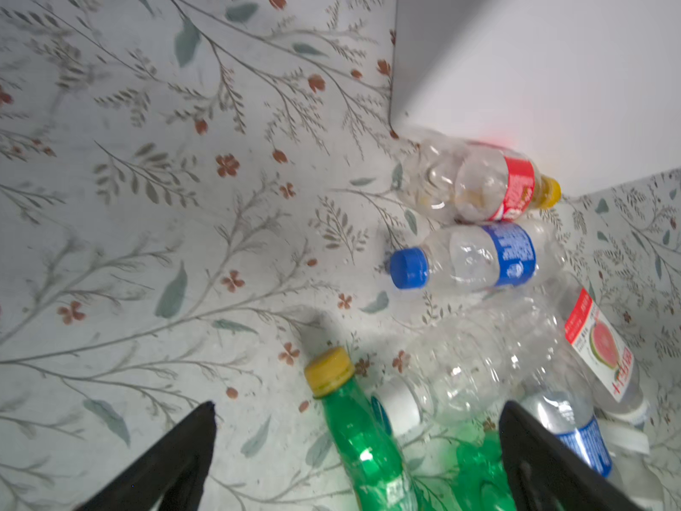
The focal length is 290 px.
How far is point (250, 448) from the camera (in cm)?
18.9
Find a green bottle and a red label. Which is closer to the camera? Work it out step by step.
Green bottle: pixel (368, 449), depth ≈ 16.2 cm
Red label: pixel (522, 171), depth ≈ 23.5 cm
Comparison: 16.2 < 23.5
Answer: green bottle
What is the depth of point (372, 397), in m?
0.196
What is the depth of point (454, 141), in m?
0.264
